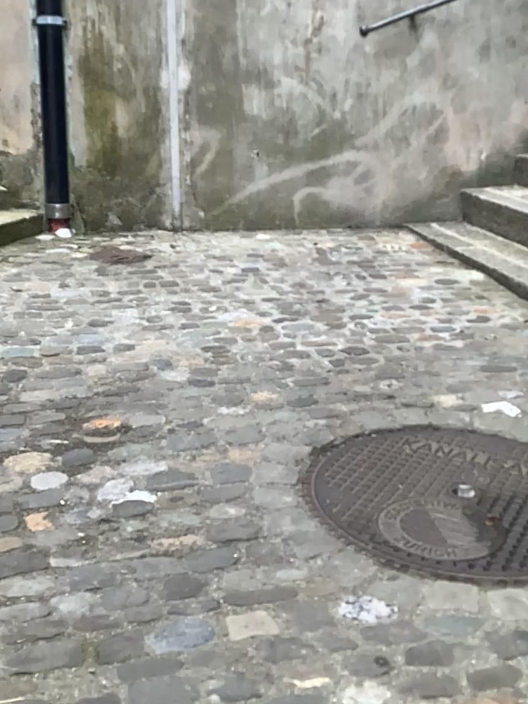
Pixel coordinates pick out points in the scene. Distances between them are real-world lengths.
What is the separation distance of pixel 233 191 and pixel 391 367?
197 centimetres

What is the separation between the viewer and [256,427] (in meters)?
2.56

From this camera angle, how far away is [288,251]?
4289 millimetres

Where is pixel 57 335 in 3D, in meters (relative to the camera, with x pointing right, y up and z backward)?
(-0.67, 0.06, -3.19)

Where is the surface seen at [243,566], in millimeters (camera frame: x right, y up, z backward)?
(-41, -417, -1956)

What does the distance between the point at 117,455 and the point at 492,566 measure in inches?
36.8

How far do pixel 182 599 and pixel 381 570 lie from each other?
389 mm

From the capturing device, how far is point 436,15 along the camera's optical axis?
4686 mm

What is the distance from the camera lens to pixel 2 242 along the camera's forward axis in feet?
13.7

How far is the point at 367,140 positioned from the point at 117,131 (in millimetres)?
1224

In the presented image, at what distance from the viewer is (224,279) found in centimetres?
384

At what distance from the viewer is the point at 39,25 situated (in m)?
4.37

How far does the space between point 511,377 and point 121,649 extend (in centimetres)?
162

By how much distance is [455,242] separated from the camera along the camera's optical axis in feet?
14.2

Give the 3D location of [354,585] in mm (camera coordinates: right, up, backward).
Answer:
(170, -438, -1894)

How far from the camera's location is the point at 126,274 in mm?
3866

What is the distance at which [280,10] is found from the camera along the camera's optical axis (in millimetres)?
4563
